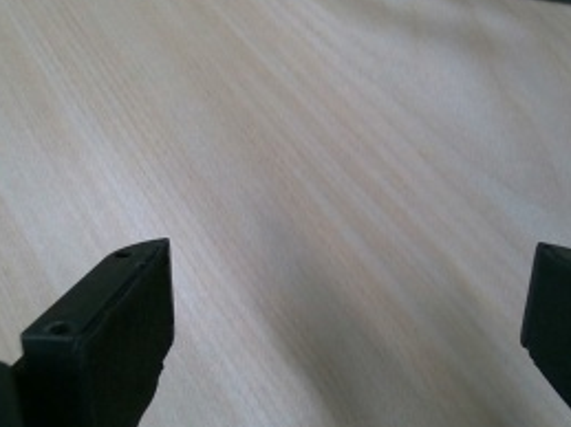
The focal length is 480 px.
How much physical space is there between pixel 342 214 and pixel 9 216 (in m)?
0.107

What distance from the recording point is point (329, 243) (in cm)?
13.5

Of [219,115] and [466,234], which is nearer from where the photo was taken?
[466,234]

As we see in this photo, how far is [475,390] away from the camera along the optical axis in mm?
121

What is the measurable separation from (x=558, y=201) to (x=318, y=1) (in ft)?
0.302

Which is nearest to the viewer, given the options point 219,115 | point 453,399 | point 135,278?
point 135,278

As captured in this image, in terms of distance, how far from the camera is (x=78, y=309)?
7.1 cm

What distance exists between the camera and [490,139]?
0.132m

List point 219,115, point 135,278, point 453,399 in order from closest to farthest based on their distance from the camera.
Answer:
point 135,278 < point 453,399 < point 219,115

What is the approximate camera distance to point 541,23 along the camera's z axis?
0.445ft

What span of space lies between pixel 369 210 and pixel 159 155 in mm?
67

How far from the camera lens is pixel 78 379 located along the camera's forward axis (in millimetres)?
64

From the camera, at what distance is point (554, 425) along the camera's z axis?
4.54 inches

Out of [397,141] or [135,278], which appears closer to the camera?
[135,278]

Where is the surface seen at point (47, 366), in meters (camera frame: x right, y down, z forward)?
(-0.032, 0.020, 0.064)

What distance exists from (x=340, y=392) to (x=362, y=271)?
1.31 inches

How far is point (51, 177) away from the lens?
156mm

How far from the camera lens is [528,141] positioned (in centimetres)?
13.0

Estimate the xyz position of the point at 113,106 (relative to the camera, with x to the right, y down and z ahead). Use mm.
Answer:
(-55, -34, 157)

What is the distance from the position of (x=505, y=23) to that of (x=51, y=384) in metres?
0.143

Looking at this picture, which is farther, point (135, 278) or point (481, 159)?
point (481, 159)

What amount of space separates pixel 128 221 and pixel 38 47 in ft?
0.236

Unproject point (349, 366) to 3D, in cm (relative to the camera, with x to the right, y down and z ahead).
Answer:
(1.7, 4.2, 12.8)
